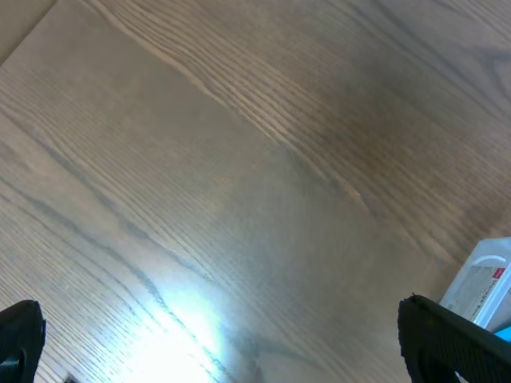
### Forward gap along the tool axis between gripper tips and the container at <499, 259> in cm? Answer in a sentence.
Ignoring sideways offset, the container at <499, 259> is ahead of the fingertips along the tool axis by 21.4 centimeters.

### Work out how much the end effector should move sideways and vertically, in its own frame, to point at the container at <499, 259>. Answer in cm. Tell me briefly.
Move the gripper 27.5 centimeters right and 14.3 centimeters down.

